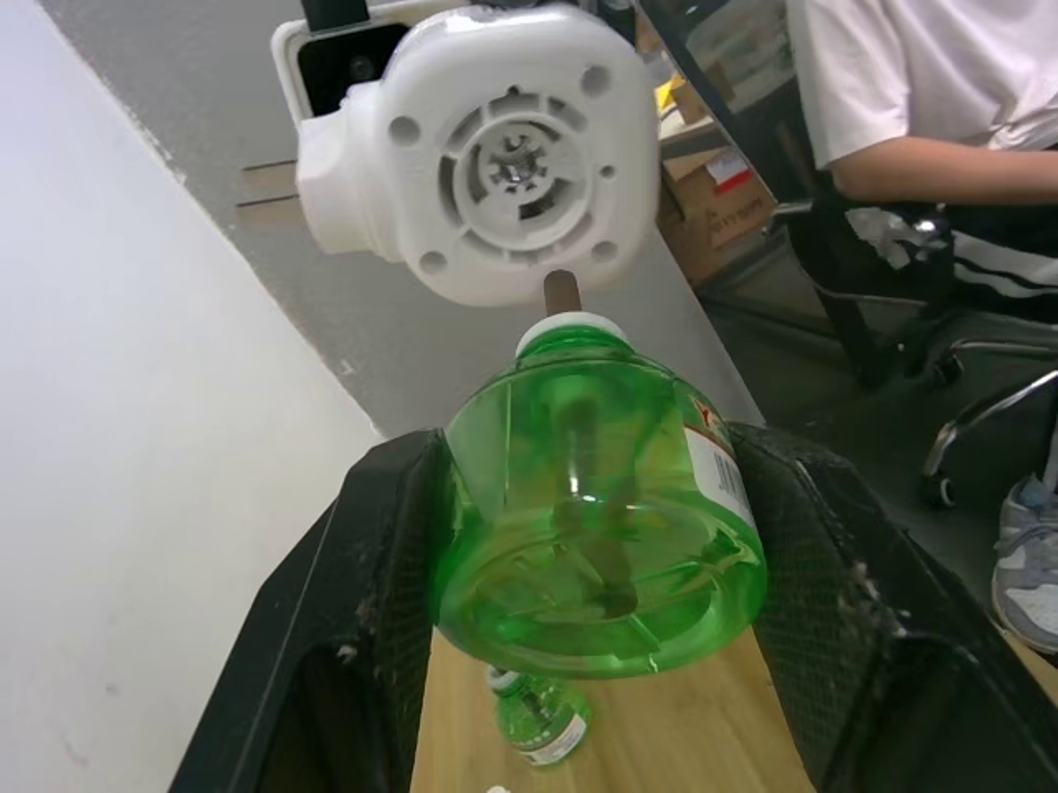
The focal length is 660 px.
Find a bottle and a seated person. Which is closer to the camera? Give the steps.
Bottle: pixel (595, 514), depth ≈ 7.2 cm
Seated person: pixel (926, 149), depth ≈ 78.3 cm
Comparison: 7.2 < 78.3
Closer to the camera: bottle
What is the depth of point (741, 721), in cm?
28.0
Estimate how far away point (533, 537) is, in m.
0.07
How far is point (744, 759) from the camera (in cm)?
26.6
